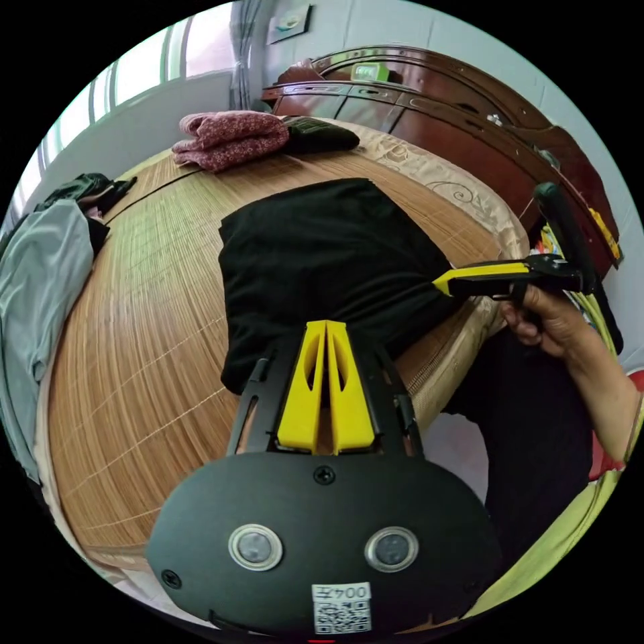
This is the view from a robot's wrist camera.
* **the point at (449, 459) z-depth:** 64.7 centimeters
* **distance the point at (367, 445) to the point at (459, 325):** 26.0 centimeters
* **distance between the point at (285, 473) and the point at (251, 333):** 15.1 centimeters
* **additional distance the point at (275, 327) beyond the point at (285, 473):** 14.2 centimeters
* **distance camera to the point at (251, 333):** 17.9 centimeters
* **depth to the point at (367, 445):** 6.1 centimeters
